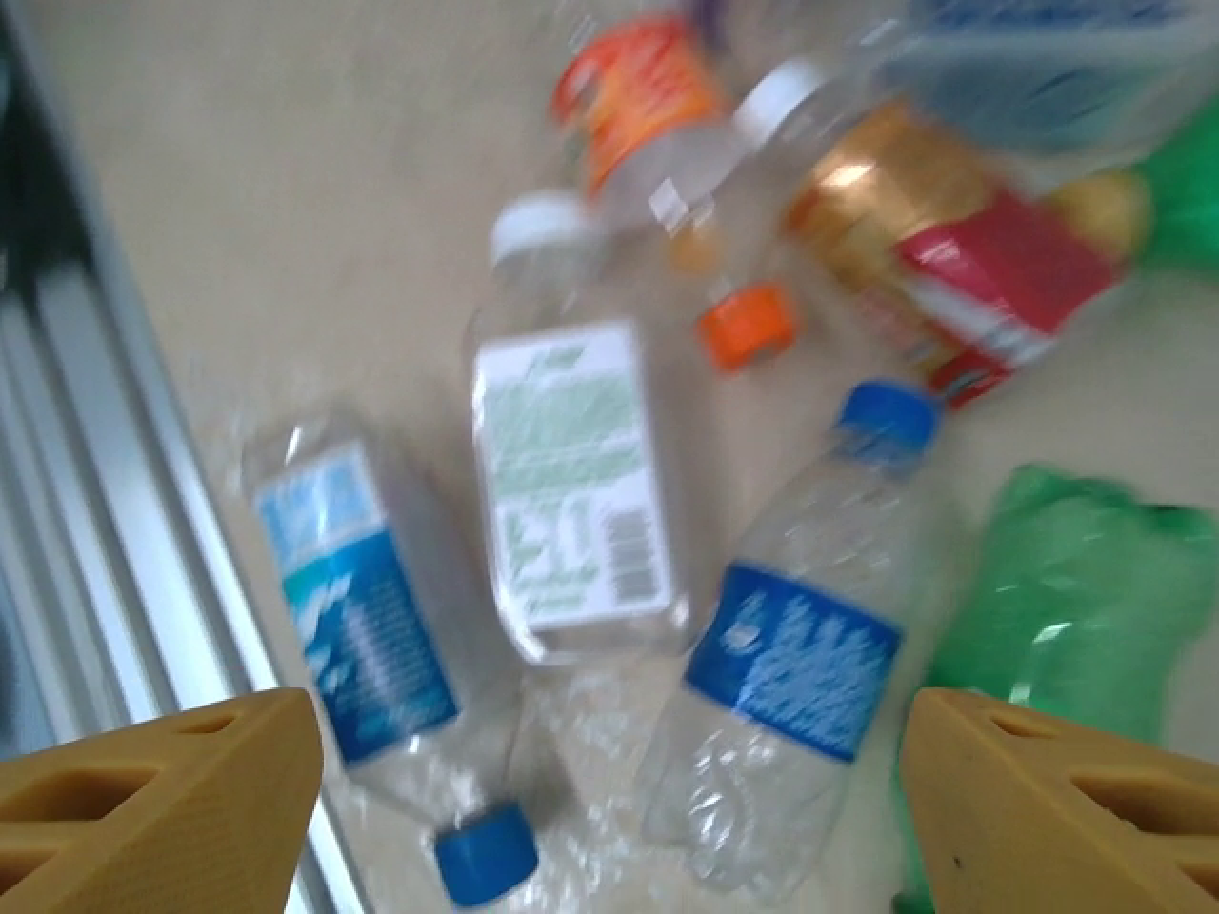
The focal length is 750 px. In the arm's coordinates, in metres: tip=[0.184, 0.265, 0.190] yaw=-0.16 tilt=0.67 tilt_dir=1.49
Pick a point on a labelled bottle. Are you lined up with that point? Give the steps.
Labelled bottle: at (408, 657)
Spot straight below the gripper: (646, 650)
Gap right in the image ≈ -0.070 m
Gap up in the image ≈ -0.001 m
Image right, in the arm's axes = (cos(yaw), sin(yaw)) = (cos(-0.16), sin(-0.16)) = (0.987, -0.159)
Image up, in the arm's axes = (-sin(yaw), cos(yaw)) = (0.159, 0.987)
Move = gap right · image right + gap up · image up = -0.070 · (0.987, -0.159) + (-0.001) · (0.159, 0.987) = (-0.069, 0.010) m
Goal = tip + move = (0.184, 0.265) + (-0.069, 0.010) = (0.115, 0.275) m
Distance to move = √((-0.069)² + 0.010²) = 0.070 m
Lined up (within 0.02 m)? 0.070 ≥ 0.02, so no
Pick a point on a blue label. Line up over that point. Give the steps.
Blue label: at (789, 655)
Spot straight below the gripper: (646, 650)
Gap right in the image ≈ 0.041 m
Gap up in the image ≈ -0.001 m
Image right, in the arm's axes = (cos(yaw), sin(yaw)) = (cos(-0.16), sin(-0.16)) = (0.987, -0.159)
Image up, in the arm's axes = (-sin(yaw), cos(yaw)) = (0.159, 0.987)
Move = gap right · image right + gap up · image up = 0.041 · (0.987, -0.159) + (-0.001) · (0.159, 0.987) = (0.040, -0.008) m
Goal = tip + move = (0.184, 0.265) + (0.040, -0.008) = (0.224, 0.257) m
Distance to move = √(0.040² + (-0.008)²) = 0.041 m
Lined up before the move (within 0.02 m)? 0.041 ≥ 0.02, so no
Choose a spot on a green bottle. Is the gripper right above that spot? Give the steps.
Green bottle: at (1090, 595)
Spot straight below the gripper: (646, 650)
Gap right in the image ≈ 0.123 m
Gap up in the image ≈ 0.016 m
Image right, in the arm's axes = (cos(yaw), sin(yaw)) = (cos(-0.16), sin(-0.16)) = (0.987, -0.159)
Image up, in the arm's axes = (-sin(yaw), cos(yaw)) = (0.159, 0.987)
Move = gap right · image right + gap up · image up = 0.123 · (0.987, -0.159) + 0.016 · (0.159, 0.987) = (0.124, -0.004) m
Goal = tip + move = (0.184, 0.265) + (0.124, -0.004) = (0.308, 0.261) m
Distance to move = √(0.124² + (-0.004)²) = 0.124 m
Lined up (within 0.02 m)? 0.124 ≥ 0.02, so no
